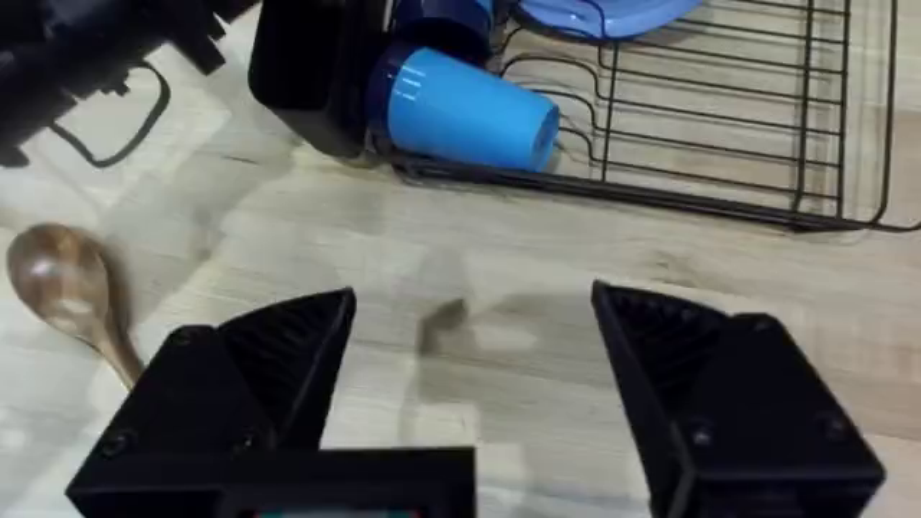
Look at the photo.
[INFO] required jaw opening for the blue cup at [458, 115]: 6.2 cm
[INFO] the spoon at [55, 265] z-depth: 42.4 cm
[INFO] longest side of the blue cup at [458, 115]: 13.3 cm
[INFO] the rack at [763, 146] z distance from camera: 44.7 cm
